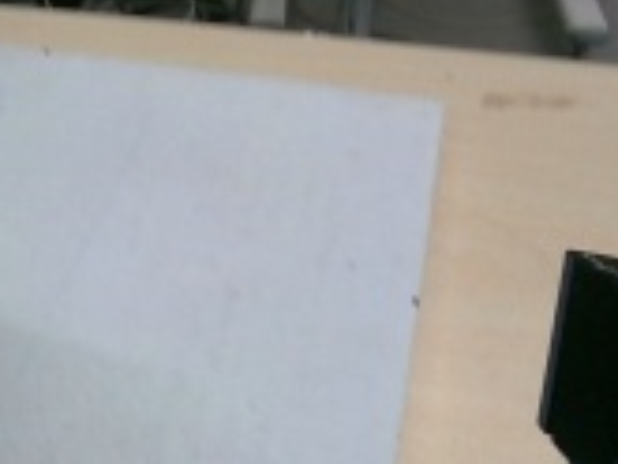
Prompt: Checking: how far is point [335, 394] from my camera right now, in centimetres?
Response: 26.4 centimetres

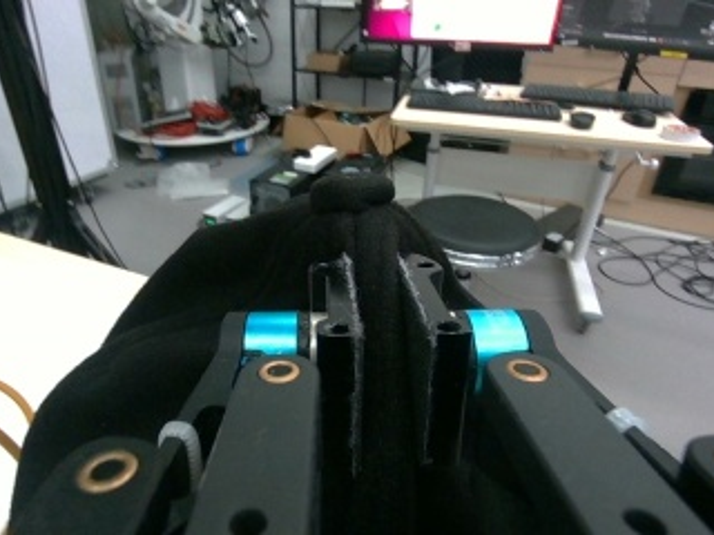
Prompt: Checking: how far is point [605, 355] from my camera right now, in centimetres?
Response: 153.0 centimetres

